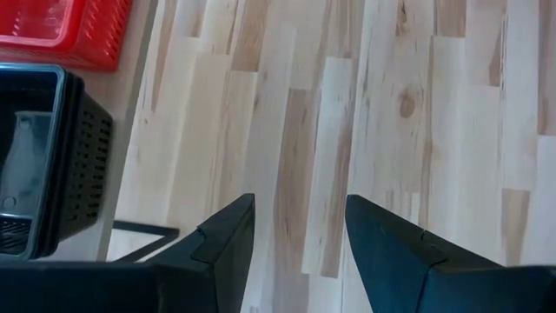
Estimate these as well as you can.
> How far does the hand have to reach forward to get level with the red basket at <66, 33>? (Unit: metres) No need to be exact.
0.10 m
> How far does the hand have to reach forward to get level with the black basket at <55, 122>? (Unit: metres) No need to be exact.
0.07 m
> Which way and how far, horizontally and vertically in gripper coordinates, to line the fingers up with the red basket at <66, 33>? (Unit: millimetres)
149 mm to the left and 70 mm up
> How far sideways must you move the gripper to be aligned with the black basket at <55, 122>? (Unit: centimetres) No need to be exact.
14 cm to the left
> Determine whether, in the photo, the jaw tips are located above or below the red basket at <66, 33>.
below
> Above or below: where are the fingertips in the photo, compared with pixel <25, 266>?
above
